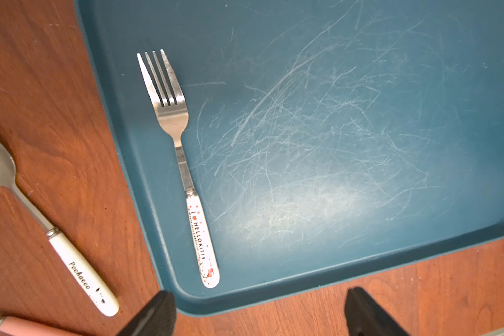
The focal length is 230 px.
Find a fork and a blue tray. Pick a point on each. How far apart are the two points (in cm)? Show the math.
Fork: pixel (169, 104), depth ≈ 16.5 cm
Blue tray: pixel (367, 77), depth ≈ 18.7 cm
Difference in the image plane ≈ 15.6 cm
Depth difference = 18.7 - 16.5 = 2.2 cm
Total distance = √(difference in the image plane² + depth difference²) = √(15.6² + 2.2²) = 15.8 cm
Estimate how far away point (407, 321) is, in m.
0.27
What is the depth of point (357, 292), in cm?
8.6
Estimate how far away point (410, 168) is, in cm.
21.4
